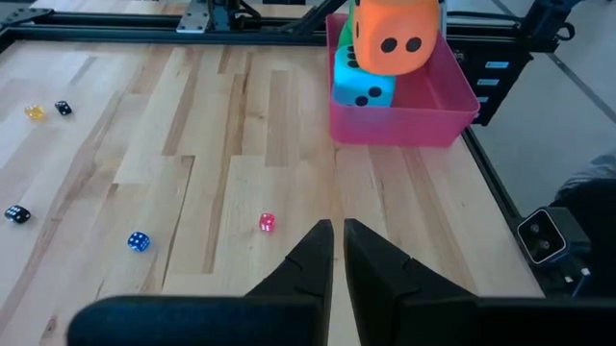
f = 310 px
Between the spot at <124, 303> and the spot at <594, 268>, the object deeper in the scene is the spot at <594, 268>.
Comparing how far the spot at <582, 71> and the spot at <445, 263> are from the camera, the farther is the spot at <582, 71>.
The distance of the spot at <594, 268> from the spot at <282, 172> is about 13in.
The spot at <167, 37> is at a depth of 22in.
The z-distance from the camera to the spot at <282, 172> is 15in.
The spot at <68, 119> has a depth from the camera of 17in.
